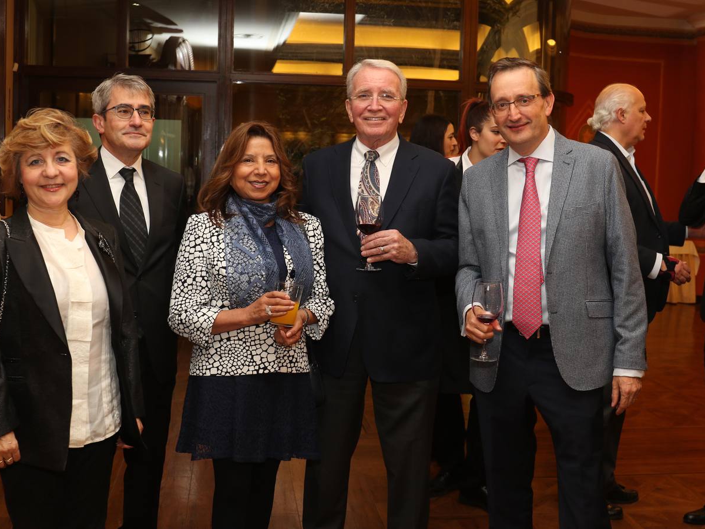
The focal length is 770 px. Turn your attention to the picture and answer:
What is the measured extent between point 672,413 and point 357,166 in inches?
140

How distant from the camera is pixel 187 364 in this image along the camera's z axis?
658 centimetres

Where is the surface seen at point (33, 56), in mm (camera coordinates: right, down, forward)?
(-2864, -1868, 6978)

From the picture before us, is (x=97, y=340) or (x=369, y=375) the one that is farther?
(x=369, y=375)

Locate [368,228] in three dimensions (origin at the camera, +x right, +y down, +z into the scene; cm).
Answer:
(5, -12, 249)

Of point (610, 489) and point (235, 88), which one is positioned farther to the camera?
point (235, 88)

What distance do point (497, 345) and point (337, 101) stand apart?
5254mm

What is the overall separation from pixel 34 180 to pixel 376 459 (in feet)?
8.96

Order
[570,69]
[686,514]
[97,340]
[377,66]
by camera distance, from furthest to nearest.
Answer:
[570,69]
[686,514]
[377,66]
[97,340]

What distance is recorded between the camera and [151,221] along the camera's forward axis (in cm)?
288

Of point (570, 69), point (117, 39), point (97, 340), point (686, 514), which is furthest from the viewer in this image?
point (570, 69)

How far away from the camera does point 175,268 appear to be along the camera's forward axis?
2565mm

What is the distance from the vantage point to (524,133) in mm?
2457

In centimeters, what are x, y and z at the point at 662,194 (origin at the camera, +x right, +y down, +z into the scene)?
(498, -112, 1235)

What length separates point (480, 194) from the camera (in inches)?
102

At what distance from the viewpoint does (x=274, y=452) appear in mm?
2499

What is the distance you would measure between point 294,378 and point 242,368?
186mm

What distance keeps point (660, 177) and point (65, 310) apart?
11.8 metres

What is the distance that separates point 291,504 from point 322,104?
4.54 meters

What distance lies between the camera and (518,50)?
775 cm

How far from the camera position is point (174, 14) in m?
7.11

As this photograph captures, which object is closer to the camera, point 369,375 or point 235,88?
point 369,375

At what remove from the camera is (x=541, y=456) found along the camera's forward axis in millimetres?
4355
